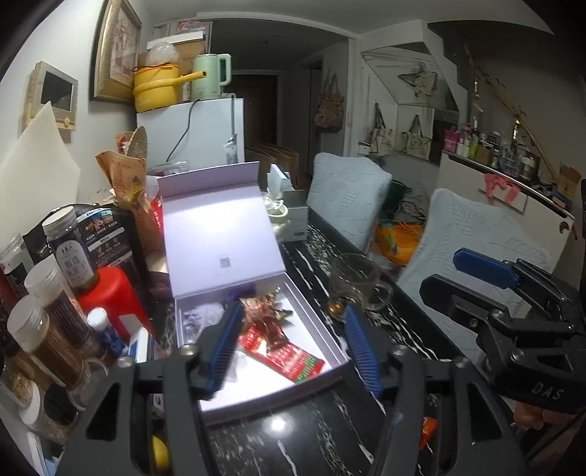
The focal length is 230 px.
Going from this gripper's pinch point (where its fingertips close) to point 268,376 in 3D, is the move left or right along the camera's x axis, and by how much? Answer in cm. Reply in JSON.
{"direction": "left", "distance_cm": 3.6}

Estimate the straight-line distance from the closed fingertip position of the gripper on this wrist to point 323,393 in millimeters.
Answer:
243

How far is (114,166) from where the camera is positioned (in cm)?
30.3

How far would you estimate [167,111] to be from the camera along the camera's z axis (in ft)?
2.471

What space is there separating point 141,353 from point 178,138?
934mm

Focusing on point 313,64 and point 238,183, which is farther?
point 313,64

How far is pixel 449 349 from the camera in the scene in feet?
1.064

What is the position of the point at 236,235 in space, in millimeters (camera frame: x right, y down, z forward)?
(-110, -24, 440)

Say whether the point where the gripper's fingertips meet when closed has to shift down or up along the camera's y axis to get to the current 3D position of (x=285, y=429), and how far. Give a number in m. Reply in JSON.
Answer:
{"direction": "down", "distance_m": 0.213}

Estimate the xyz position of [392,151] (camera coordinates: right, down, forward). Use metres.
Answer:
(1.082, -1.026, 2.081)

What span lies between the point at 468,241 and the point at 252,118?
150.23 inches

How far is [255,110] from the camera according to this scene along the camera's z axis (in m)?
3.326

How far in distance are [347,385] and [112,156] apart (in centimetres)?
57.2

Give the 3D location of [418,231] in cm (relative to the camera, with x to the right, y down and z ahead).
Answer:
(100.8, -13.0, 159.2)

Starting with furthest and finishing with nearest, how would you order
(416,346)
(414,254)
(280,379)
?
(414,254) → (416,346) → (280,379)

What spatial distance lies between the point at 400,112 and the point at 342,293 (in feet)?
7.864

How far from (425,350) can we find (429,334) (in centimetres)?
4.2

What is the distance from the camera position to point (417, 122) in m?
1.976

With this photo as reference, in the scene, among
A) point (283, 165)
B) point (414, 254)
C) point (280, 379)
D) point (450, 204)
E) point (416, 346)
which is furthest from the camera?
point (283, 165)

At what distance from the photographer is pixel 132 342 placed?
248 millimetres

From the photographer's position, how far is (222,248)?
42.3cm

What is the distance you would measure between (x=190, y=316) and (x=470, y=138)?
1972 millimetres

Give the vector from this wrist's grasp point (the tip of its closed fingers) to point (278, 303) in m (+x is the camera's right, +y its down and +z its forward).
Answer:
(-0.026, 0.078, 0.310)

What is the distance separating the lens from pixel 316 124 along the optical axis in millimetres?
2187

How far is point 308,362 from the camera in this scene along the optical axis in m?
0.316

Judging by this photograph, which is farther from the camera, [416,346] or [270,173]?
[270,173]
